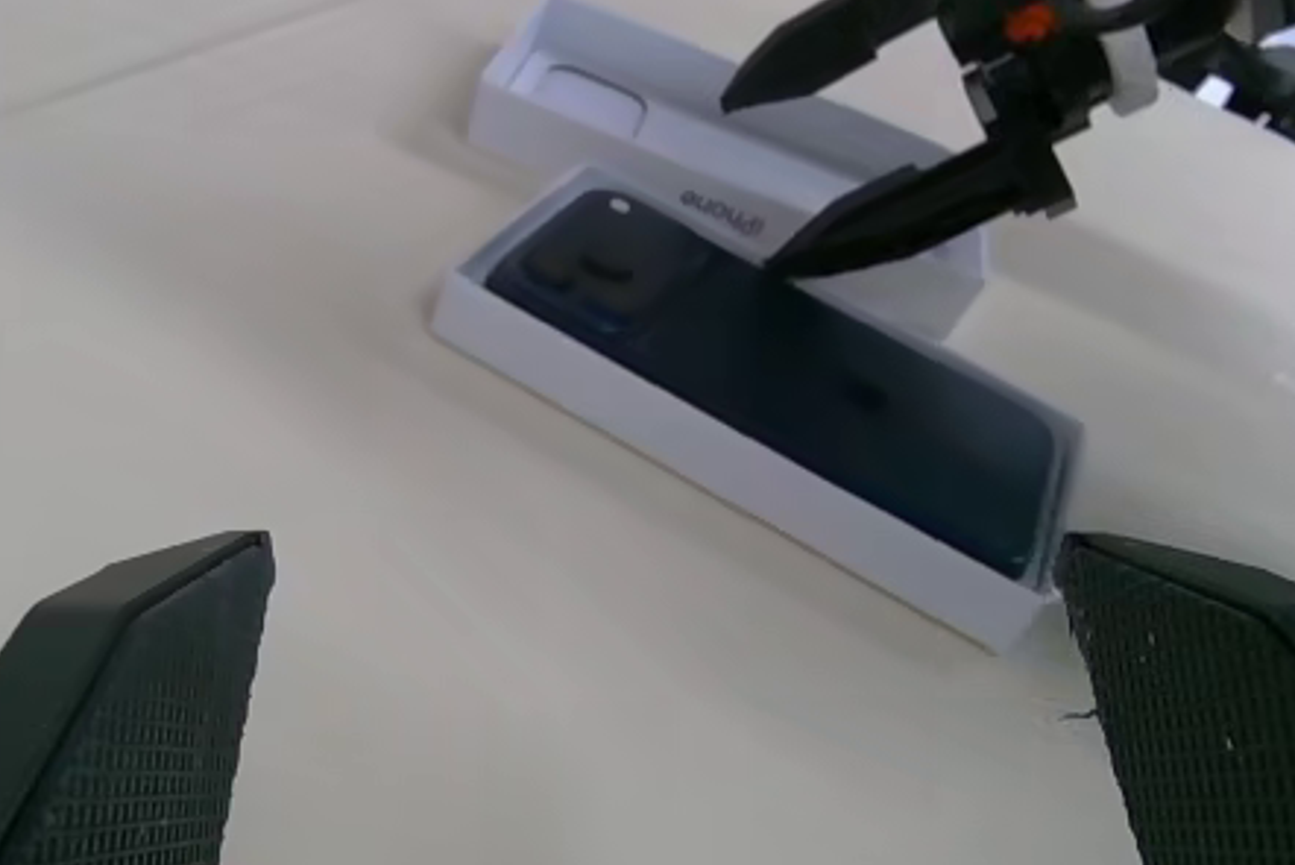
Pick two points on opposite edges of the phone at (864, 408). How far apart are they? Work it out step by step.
Physical size: about 15.0 cm
Endpoints: (538, 234), (1052, 509)
Apparent size = sqrt((1052 - 538)^2 + (509 - 234)^2) = 583 px
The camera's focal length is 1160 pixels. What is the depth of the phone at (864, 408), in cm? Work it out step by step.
Depth = focal length * physical size / apparent size = 1160 * 15.0 / 583 = 29.8 cm
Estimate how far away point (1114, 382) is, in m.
0.39
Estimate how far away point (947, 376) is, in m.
0.32
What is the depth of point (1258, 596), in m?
0.08
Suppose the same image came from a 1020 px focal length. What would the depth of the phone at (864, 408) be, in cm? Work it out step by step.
Depth = focal length * physical size / apparent size = 1020 * 15.0 / 583 = 26.2 cm
